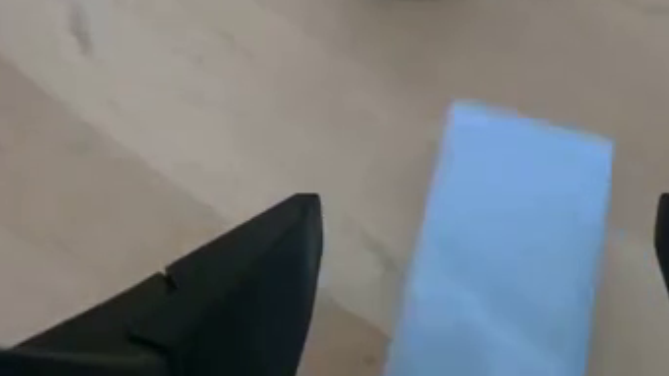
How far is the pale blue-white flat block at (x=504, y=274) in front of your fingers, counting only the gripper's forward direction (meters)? 0.006 meters
